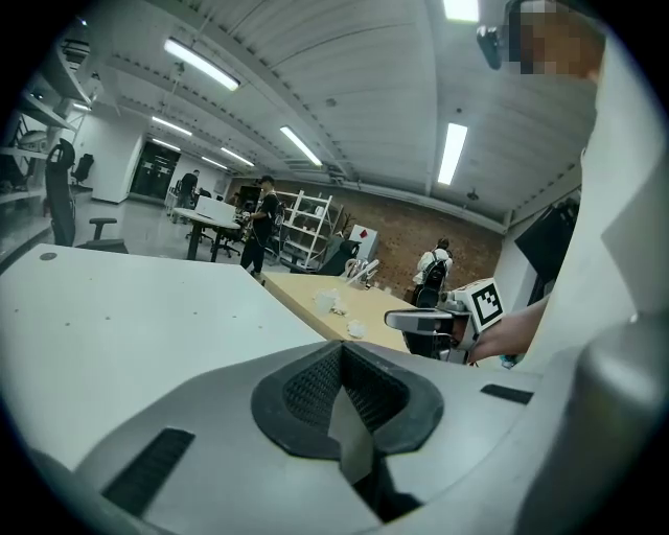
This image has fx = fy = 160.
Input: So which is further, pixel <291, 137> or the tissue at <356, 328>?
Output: pixel <291, 137>
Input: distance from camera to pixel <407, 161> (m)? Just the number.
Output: 2.47
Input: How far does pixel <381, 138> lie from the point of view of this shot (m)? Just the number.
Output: 2.15
